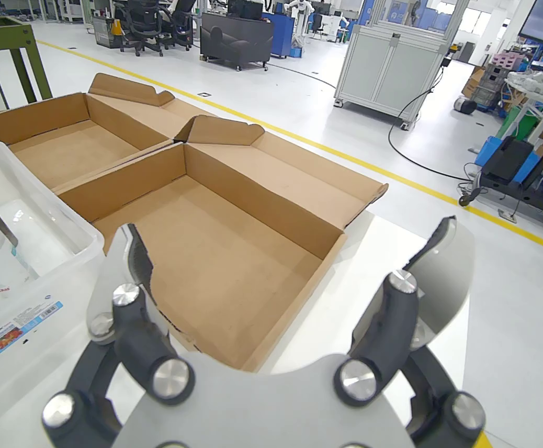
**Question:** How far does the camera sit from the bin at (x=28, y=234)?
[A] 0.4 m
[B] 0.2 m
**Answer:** [A]

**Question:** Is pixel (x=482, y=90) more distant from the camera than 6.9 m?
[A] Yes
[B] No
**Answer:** [B]

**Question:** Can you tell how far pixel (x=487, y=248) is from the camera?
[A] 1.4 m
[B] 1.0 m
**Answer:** [A]

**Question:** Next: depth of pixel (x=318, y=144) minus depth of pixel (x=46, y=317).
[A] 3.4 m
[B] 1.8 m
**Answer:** [B]

